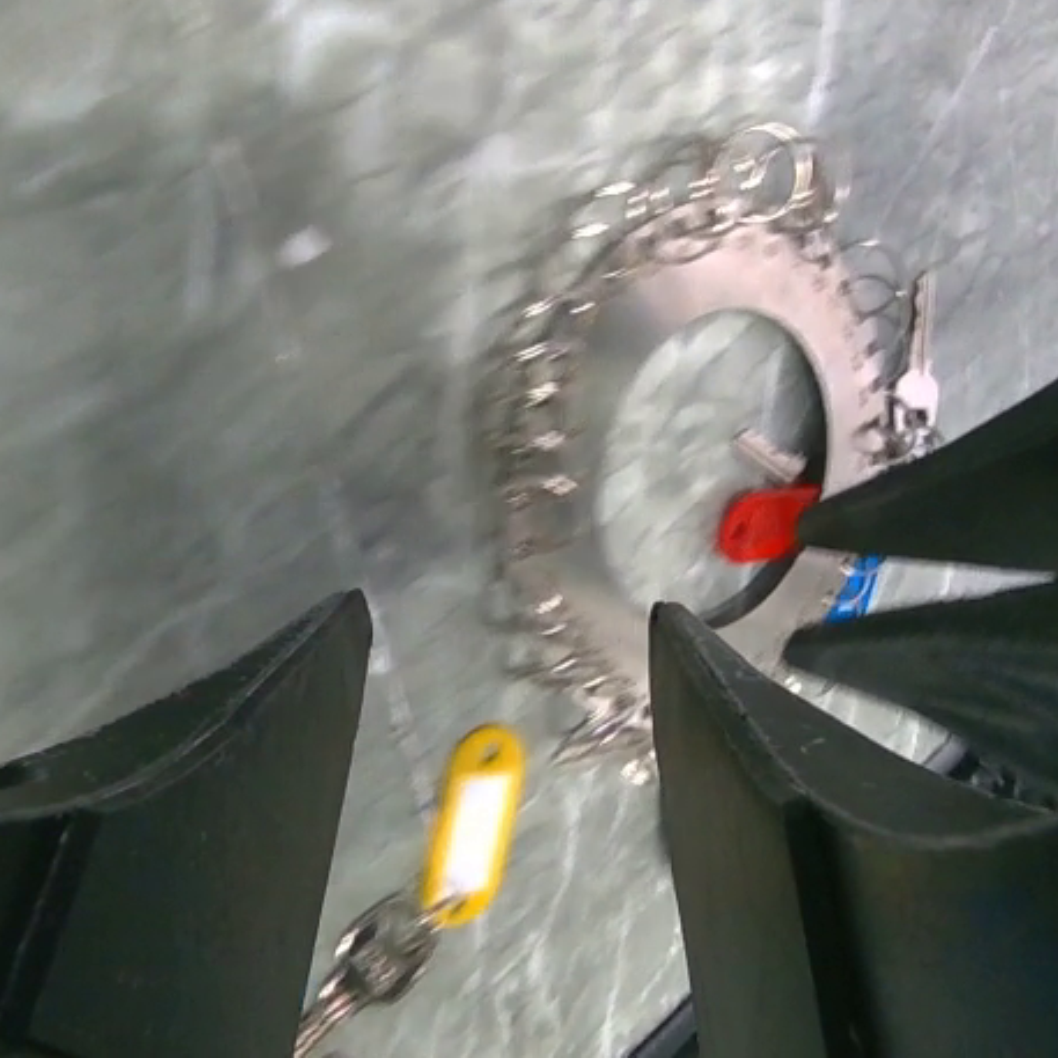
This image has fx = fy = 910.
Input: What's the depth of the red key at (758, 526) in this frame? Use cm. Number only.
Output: 25
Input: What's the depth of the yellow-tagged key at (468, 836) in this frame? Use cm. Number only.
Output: 21
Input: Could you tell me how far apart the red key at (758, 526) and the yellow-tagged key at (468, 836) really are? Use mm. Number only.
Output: 114
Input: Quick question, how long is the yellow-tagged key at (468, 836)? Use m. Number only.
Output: 0.05
